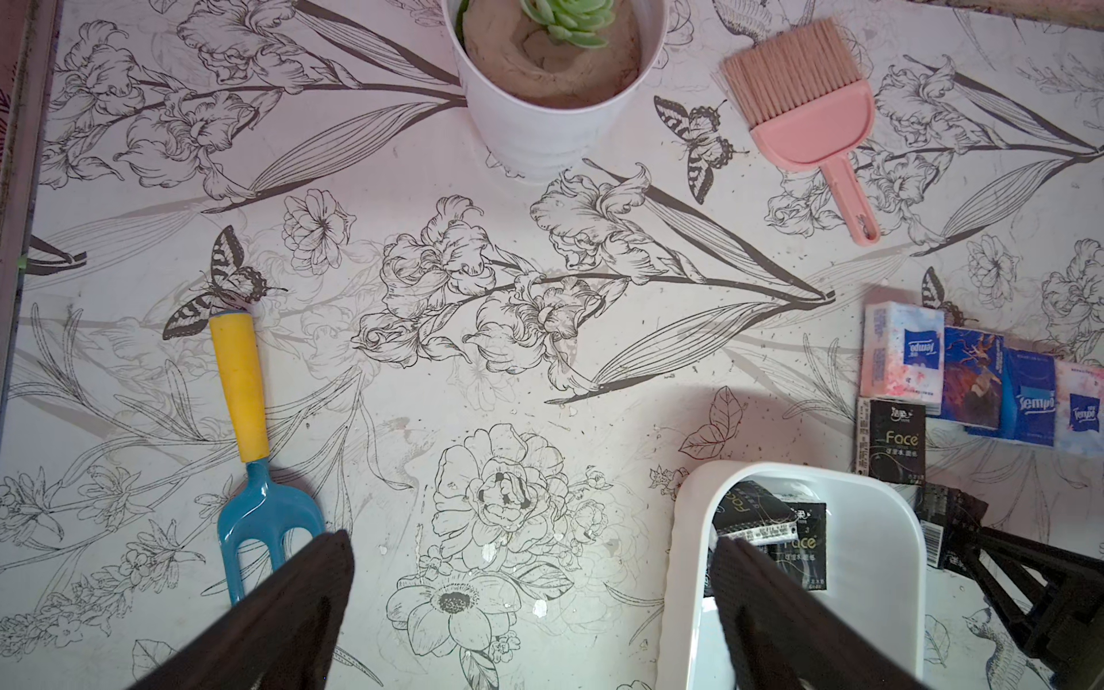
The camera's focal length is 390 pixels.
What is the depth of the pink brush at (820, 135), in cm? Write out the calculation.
Actual size ≈ 19.6 cm
Opposite edges: (777, 36), (869, 245)
Size in pixels = sqrt((869 - 777)^2 + (245 - 36)^2) = 228 px
Depth = focal length * actual size / size in pixels = 390 * 19.6 / 228 = 33.5 cm
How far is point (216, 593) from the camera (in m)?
0.281
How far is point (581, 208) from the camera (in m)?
0.331
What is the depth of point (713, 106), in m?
0.349
